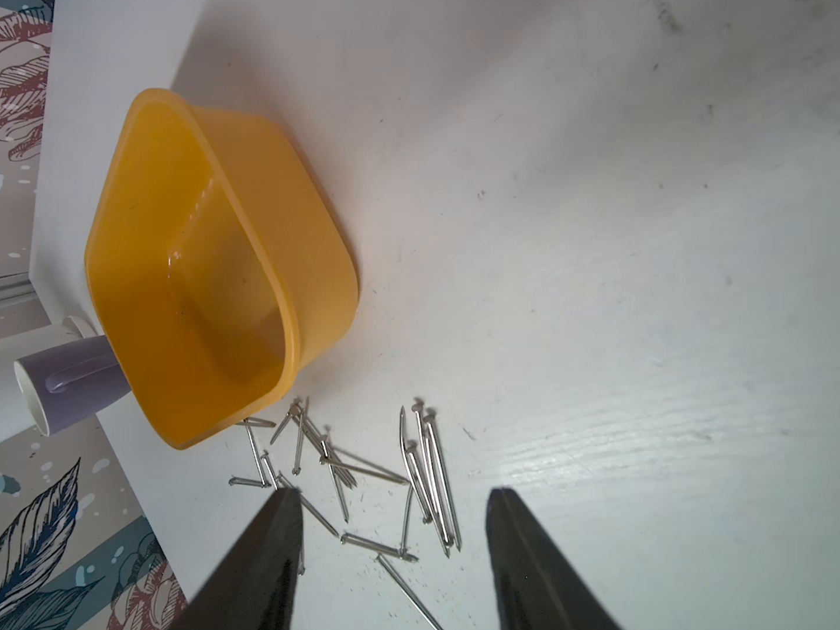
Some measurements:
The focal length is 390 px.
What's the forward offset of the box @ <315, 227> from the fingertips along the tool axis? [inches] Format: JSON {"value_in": 5.5}
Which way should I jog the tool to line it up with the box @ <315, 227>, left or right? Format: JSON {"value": "left"}
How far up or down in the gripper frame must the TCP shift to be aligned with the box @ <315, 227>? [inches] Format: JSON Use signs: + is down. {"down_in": -0.7}
